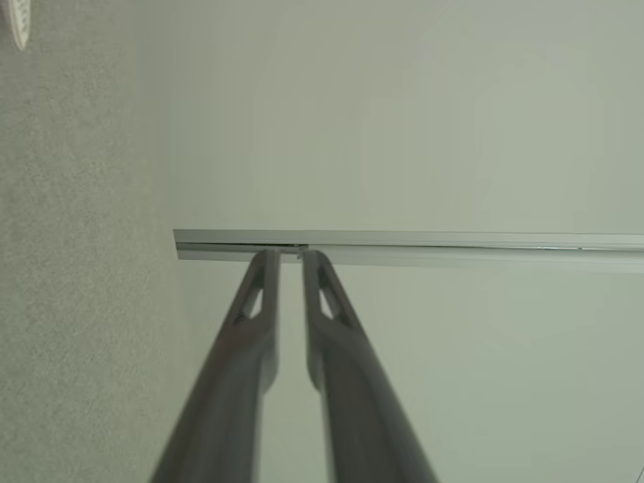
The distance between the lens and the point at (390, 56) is 60.9 cm.
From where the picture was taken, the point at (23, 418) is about 18.1 cm away.
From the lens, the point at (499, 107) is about 63.3 cm away.
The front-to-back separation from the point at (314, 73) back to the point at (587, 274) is 12.0 cm.
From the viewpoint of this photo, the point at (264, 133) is 66.2 cm away.
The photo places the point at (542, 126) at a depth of 64.3 cm.
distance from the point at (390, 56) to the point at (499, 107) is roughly 17.7 cm
